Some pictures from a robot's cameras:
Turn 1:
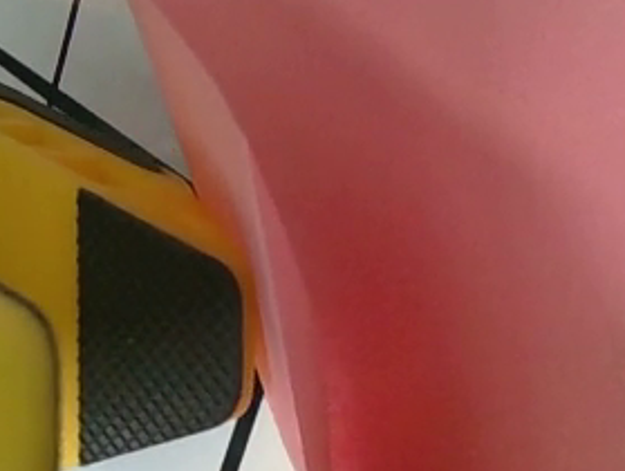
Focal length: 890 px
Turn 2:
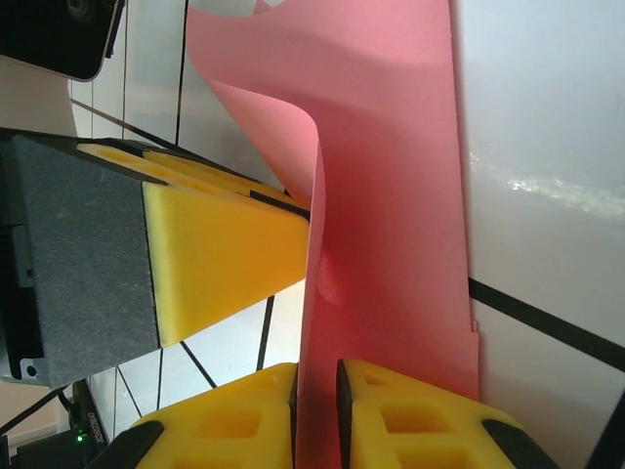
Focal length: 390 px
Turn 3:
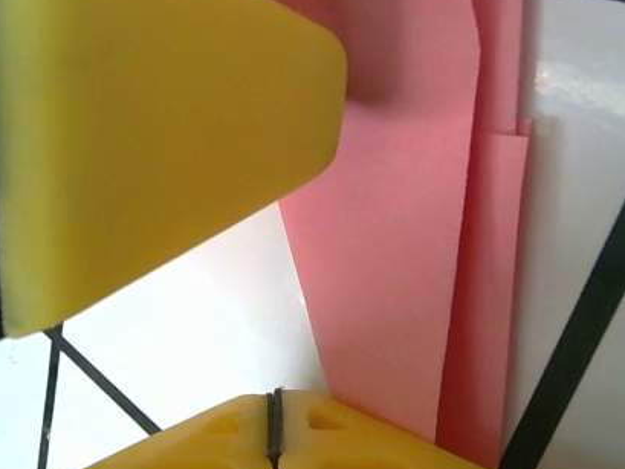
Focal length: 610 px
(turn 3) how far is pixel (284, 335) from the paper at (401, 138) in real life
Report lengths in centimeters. 4.0
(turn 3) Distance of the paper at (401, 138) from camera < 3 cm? no
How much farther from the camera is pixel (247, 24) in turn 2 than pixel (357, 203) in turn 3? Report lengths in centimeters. 5.8
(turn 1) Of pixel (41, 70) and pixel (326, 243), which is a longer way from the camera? pixel (41, 70)
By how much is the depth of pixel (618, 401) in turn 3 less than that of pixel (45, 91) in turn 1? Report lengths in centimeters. 13.1
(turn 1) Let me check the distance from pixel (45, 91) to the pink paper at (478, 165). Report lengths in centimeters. 13.4
